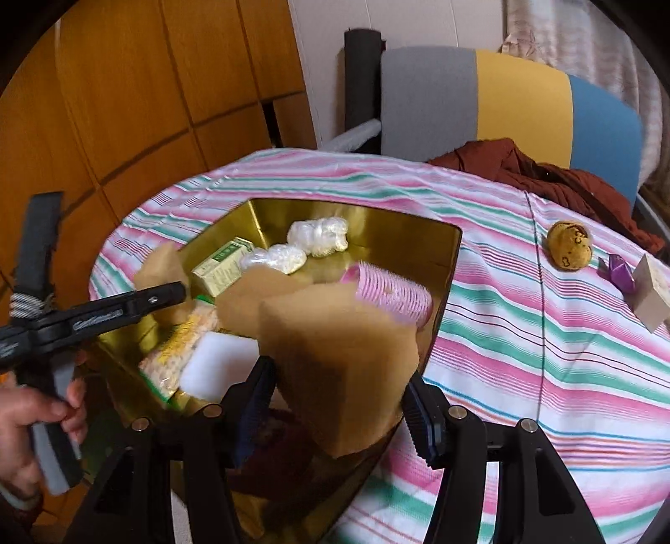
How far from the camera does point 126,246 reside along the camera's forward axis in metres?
0.419

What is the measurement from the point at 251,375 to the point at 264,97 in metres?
1.194

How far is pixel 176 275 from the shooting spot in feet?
0.608

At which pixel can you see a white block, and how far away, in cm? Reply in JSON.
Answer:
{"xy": [218, 360], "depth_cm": 17.4}

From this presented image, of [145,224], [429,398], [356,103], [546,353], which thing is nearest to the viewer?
[429,398]

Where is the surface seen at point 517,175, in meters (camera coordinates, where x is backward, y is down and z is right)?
(-0.403, -0.249, 0.391)

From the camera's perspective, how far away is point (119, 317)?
0.111 m

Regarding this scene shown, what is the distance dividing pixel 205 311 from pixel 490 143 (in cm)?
63.2

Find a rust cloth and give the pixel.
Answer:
(545,172)

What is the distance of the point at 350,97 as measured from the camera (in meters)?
0.879

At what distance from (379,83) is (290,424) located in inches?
45.21

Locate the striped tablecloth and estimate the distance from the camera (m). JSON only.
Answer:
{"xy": [524, 335], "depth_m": 0.168}

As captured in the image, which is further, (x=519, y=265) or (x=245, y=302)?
(x=519, y=265)

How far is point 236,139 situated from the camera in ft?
2.738

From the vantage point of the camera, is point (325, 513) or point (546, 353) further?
point (546, 353)

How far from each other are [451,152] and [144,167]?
33.36 inches

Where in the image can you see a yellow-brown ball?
[570, 250]

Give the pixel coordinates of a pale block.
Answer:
(653, 293)

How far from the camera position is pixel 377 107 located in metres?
0.856

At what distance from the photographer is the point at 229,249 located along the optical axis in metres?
0.268

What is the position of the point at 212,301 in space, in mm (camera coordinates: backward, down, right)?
(-250, 9, -127)

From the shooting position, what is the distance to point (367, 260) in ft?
0.863
